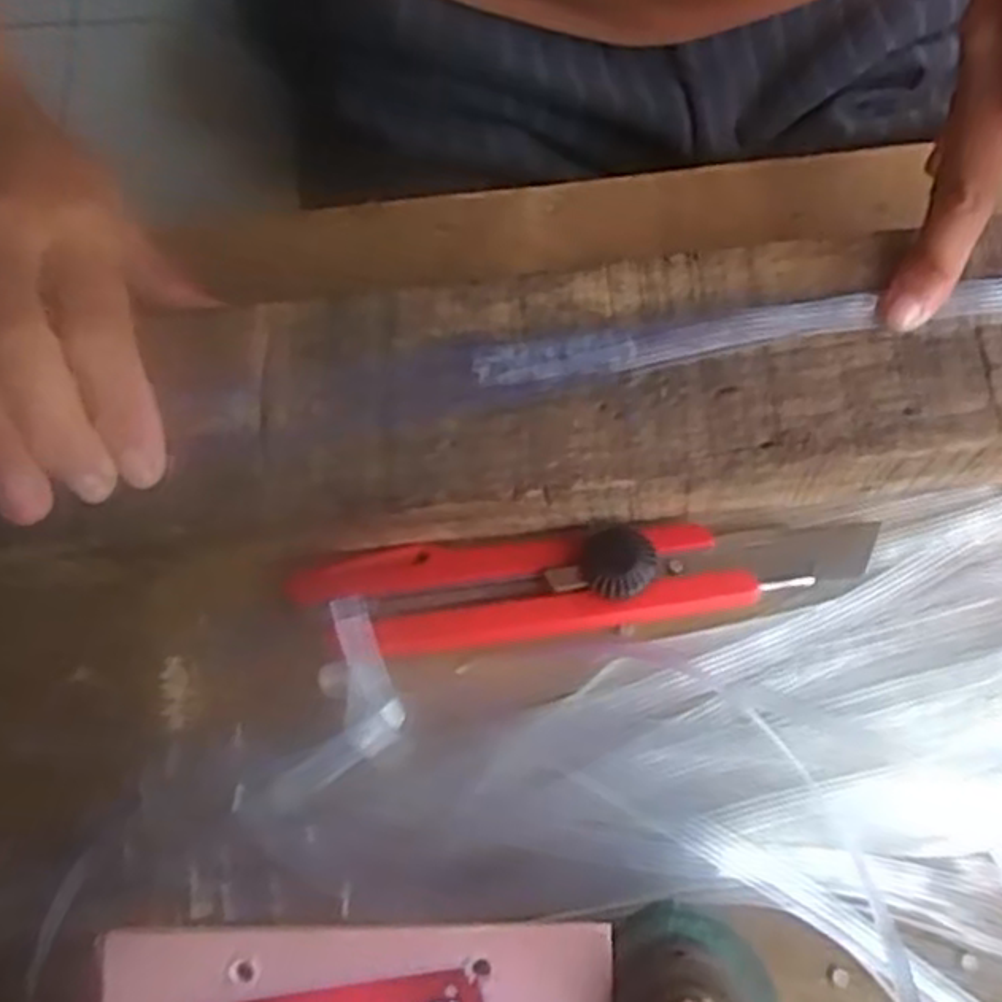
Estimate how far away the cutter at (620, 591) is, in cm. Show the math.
Opposite edges: (291, 598), (879, 534)
Actual size across the view ≈ 17.3 cm
Size in pixels = √((879 − 291)² + (598 − 534)²) = 591 px
Focal length ≈ 1020 px
Distance = focal length × actual size ÷ size in pixels = 1020 × 17.3 ÷ 591 = 29.9 cm
